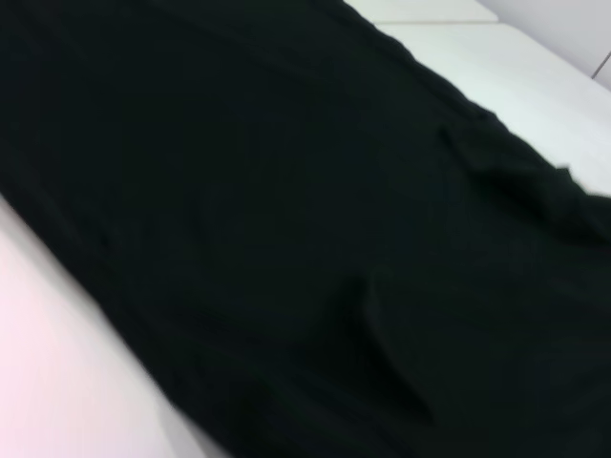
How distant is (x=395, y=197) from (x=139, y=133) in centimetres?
18.7

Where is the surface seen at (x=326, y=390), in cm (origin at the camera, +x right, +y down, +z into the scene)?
(1.4, 7.7, 28.2)

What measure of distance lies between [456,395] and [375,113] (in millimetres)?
286

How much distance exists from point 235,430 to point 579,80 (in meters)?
0.794

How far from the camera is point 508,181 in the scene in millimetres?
498

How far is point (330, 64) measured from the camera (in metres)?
0.559

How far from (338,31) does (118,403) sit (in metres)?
0.500

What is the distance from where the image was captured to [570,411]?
1.087 ft

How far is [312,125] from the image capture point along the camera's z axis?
46.4cm

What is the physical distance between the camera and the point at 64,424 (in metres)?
0.230

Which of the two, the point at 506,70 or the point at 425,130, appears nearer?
the point at 425,130

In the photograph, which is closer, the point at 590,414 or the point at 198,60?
the point at 590,414

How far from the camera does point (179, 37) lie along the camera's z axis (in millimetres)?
489

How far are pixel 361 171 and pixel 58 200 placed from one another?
0.219 meters

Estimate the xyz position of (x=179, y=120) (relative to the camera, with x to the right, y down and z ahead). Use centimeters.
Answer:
(-8.3, -7.7, 40.4)

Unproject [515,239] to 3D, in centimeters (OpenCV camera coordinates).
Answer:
(16.5, 0.6, 44.8)

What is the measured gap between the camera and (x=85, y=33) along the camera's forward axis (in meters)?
0.441

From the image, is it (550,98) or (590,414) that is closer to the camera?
(590,414)

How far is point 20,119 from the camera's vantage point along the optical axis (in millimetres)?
346

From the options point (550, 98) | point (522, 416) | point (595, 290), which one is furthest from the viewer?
point (550, 98)

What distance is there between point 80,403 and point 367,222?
0.722 ft

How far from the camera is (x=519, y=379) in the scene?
0.334 m

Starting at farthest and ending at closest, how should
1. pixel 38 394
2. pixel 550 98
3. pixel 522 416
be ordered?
pixel 550 98 → pixel 522 416 → pixel 38 394
